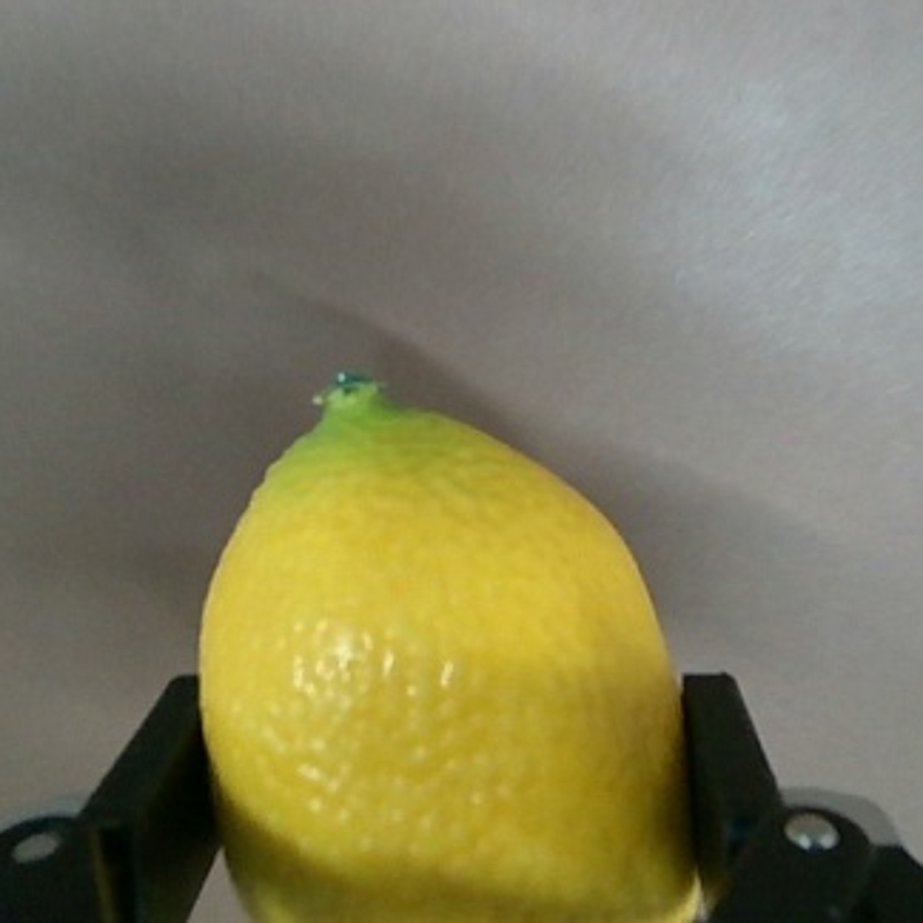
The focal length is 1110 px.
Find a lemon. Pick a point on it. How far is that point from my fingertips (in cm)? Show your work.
Where the fingertips would meet: at (455, 713), depth ≈ 16.4 cm
Lemon: at (442, 685), depth ≈ 12.1 cm
Forward = object depth - fingertip depth = 12.1 - 16.4 = -4.3 cm
Right of the fingertips ≈ 0.1 cm
Down from the fingertips ≈ -1.9 cm
Distance = √(forward² + right² + down²) = √((-4.3)² + 0.1² + (-1.9)²) = 4.7 cm
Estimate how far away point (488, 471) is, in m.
0.144
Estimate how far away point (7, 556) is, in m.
0.208
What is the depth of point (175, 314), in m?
0.201
